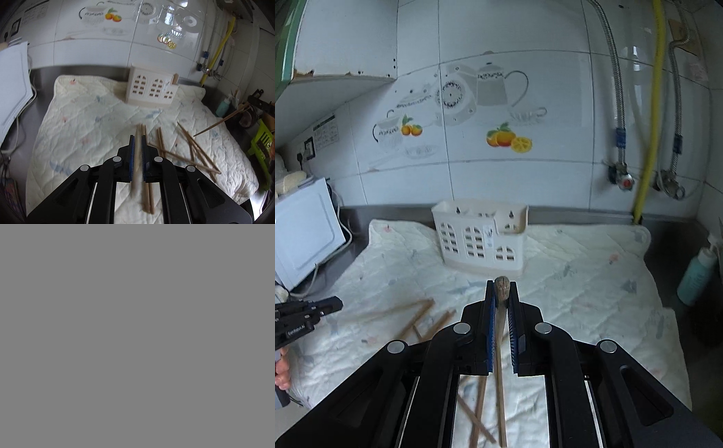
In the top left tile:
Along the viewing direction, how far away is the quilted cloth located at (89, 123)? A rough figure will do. 270 millimetres.
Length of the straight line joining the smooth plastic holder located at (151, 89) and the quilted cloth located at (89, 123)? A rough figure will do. 234 millimetres.
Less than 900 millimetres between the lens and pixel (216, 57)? Yep.
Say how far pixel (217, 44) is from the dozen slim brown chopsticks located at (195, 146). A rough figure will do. 609 millimetres.
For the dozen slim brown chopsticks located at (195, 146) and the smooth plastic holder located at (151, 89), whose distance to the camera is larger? The smooth plastic holder.
